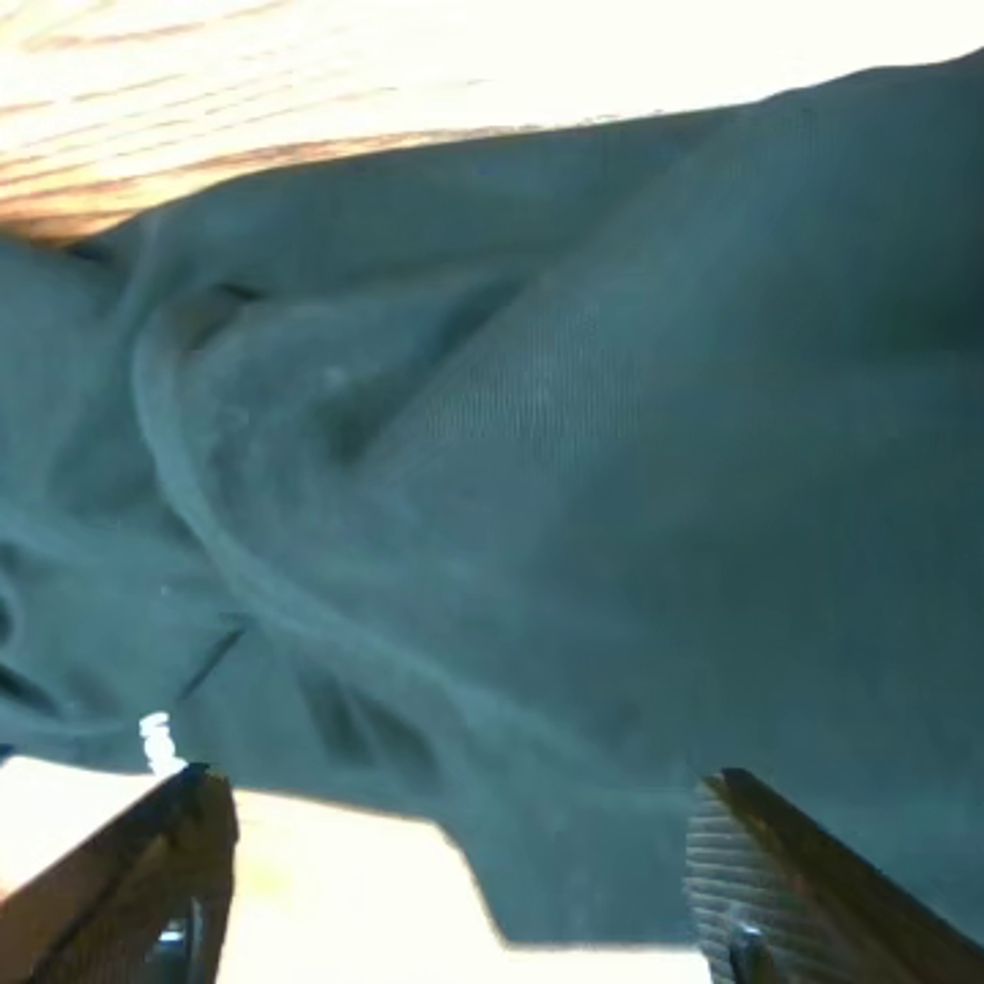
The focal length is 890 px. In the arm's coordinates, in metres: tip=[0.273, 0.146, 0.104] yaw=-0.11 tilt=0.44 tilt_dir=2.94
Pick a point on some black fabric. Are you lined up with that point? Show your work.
Black fabric: at (526, 466)
Where the gripper would land: (665, 507)
Error right in the picture ~ -0.026 m
Error up in the picture ~ 0.007 m
Picture right, in the arm's axes = (cos(yaw), sin(yaw)) = (cos(-0.11), sin(-0.11)) = (0.994, -0.110)
Picture up, in the arm's axes = (-sin(yaw), cos(yaw)) = (0.110, 0.994)
Move = error right * picture right + error up * picture up = -0.026 * (0.994, -0.110) + 0.007 * (0.110, 0.994) = (-0.025, 0.010) m
Goal = tip + move = (0.273, 0.146) + (-0.025, 0.010) = (0.248, 0.156) m
Distance to move = sqrt((-0.025)**2 + 0.010**2) = 0.027 m
Lined up (within 0.02 m)? 0.027 >= 0.02, so no
